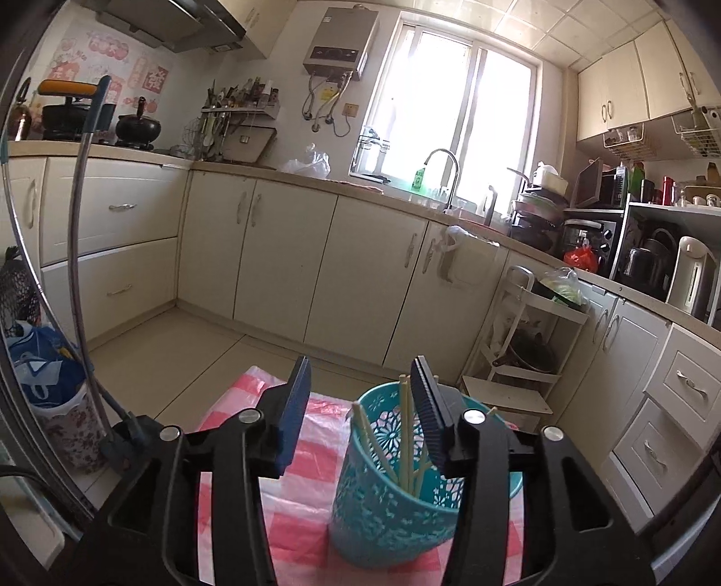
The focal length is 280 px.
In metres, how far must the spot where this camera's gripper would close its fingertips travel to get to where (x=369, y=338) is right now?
1.078

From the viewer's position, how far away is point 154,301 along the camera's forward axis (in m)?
1.079

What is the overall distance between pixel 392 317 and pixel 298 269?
1.444 ft

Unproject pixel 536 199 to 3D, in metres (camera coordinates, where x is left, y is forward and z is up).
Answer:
(-0.931, 1.175, 0.492)

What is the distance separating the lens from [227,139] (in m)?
1.360

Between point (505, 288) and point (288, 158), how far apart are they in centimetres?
138.9

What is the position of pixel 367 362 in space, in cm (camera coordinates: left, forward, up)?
(-3.8, 123.2, -31.2)

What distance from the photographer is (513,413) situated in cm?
78.2

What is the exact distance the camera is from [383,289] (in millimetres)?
1127

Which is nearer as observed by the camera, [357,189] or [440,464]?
[440,464]

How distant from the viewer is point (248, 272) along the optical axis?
117.0 cm

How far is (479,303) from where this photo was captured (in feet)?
3.598

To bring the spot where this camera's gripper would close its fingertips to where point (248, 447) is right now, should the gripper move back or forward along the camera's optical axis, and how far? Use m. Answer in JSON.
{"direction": "back", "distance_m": 0.066}

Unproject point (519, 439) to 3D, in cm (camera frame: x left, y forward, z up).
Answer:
(-5.1, 6.8, -4.6)

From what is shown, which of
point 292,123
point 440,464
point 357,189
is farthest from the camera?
point 292,123

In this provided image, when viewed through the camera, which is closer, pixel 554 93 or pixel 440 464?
pixel 440 464

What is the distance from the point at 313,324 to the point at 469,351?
2.316 feet

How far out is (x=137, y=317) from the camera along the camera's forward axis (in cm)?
97.1

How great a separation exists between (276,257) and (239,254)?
0.179m

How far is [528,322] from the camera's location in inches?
41.09

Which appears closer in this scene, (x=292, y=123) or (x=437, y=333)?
(x=437, y=333)

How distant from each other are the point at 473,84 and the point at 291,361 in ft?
6.617

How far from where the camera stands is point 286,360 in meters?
1.190

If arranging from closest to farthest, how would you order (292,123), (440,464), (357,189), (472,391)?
1. (440,464)
2. (472,391)
3. (357,189)
4. (292,123)

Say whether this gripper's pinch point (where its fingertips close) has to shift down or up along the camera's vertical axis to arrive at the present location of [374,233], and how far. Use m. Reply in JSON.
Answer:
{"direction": "up", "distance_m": 0.270}

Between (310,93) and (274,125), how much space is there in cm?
30.0

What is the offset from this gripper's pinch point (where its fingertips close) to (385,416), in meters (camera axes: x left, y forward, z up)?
(-0.022, 0.086, -0.069)
